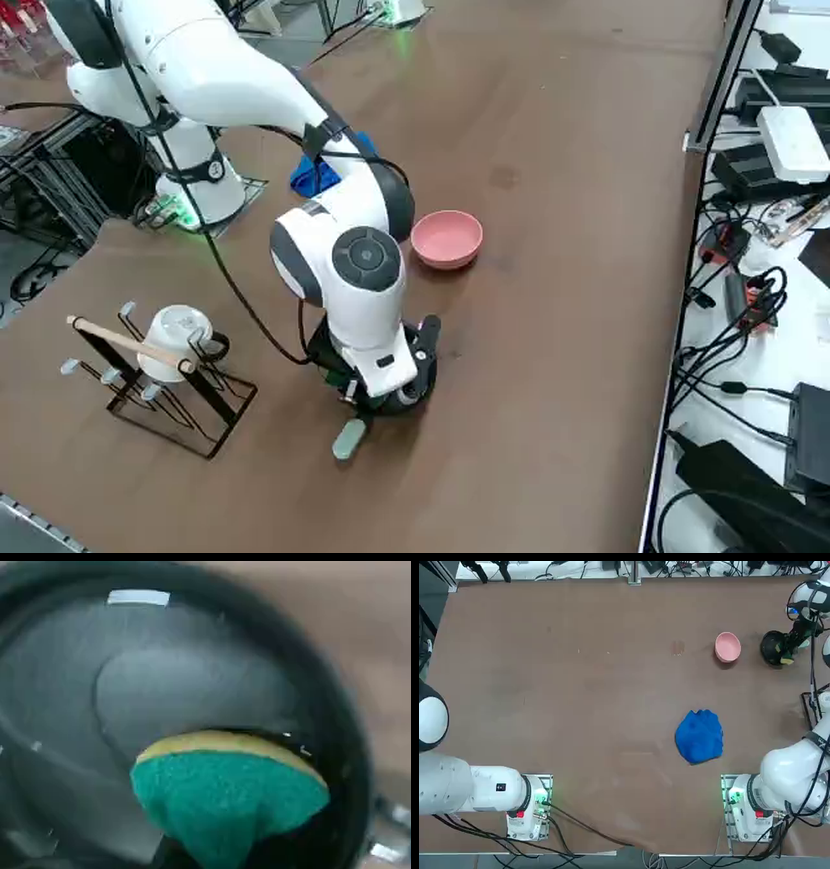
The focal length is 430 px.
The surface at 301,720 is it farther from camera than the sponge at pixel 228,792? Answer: Yes.
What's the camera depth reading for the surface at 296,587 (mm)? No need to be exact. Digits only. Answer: 135
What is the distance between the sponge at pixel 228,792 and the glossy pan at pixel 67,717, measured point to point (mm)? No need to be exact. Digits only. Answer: 76
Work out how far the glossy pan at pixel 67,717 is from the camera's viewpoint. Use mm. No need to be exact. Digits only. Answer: 168
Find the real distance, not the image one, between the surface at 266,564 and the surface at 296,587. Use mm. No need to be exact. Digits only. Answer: 12
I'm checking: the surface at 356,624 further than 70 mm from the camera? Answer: Yes.
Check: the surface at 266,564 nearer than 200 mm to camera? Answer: Yes.
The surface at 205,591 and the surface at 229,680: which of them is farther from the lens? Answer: surface at 229,680
